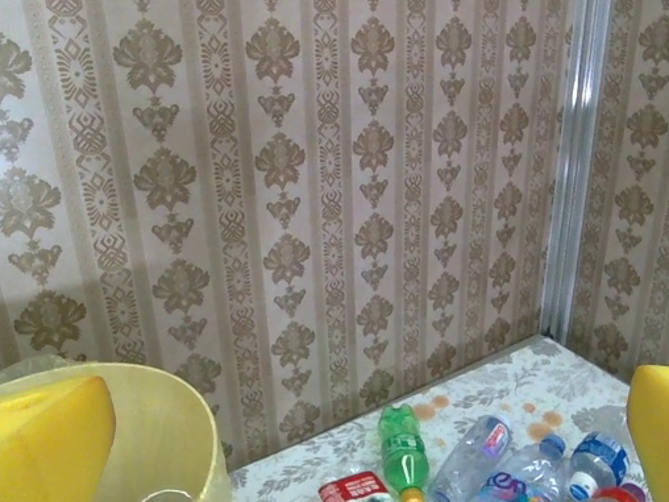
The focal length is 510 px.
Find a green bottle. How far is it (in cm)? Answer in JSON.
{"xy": [402, 448], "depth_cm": 67.9}
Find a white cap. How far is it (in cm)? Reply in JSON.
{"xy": [584, 485], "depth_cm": 63.6}
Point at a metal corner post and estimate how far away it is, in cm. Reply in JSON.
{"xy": [595, 33], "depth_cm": 85.2}
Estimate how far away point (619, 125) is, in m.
0.864
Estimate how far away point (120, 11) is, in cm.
51.0
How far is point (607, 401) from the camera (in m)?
0.835
